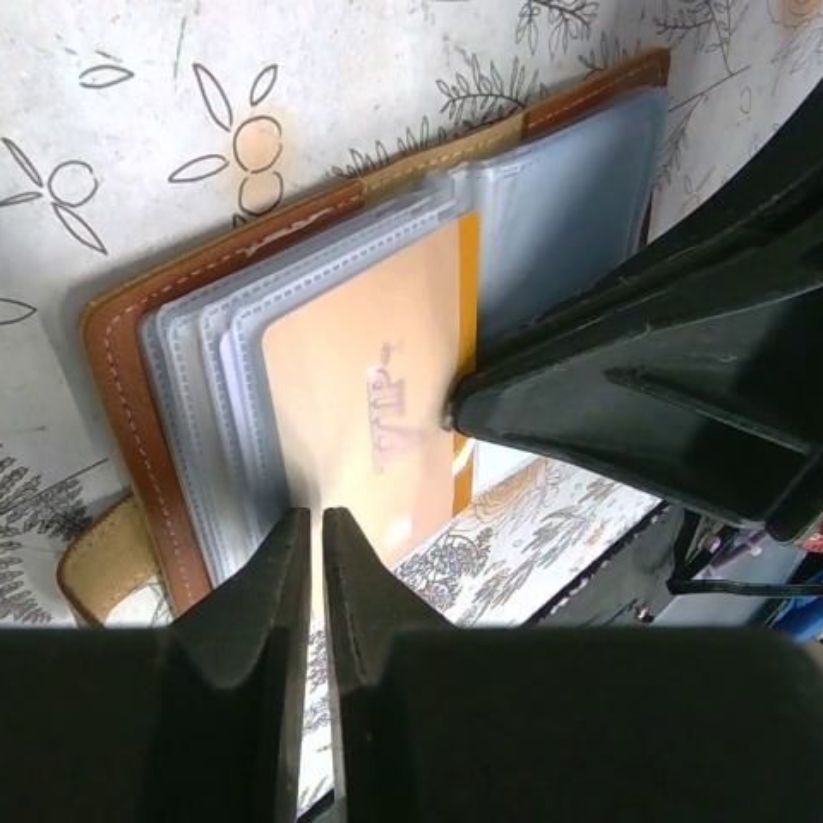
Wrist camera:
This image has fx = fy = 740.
Operator: Could you estimate how far the tan credit card seen at (369, 350) is from the fingertips of the gripper in cm? Number only.
Robot: 3.4
